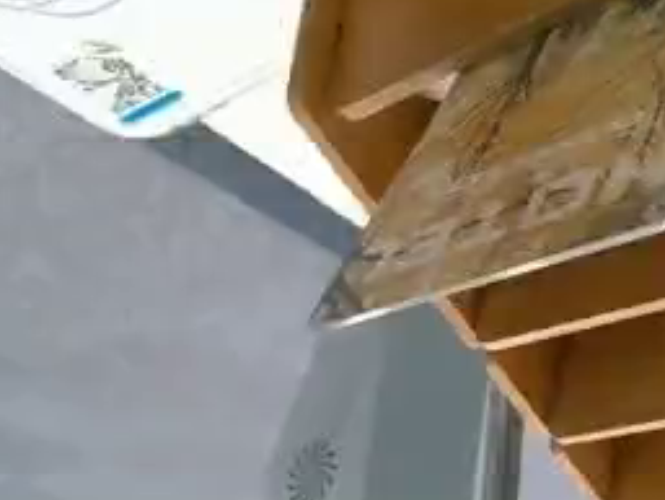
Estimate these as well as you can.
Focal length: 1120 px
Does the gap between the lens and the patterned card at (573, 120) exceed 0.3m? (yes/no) no
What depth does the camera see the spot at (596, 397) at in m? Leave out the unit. 0.218
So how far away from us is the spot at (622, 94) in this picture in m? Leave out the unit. 0.133
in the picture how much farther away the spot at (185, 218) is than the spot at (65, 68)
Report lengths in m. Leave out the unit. 1.670
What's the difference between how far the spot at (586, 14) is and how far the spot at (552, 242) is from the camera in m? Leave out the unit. 0.044
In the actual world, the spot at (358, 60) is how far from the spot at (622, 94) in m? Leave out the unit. 0.070
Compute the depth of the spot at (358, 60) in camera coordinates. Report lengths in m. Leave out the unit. 0.196
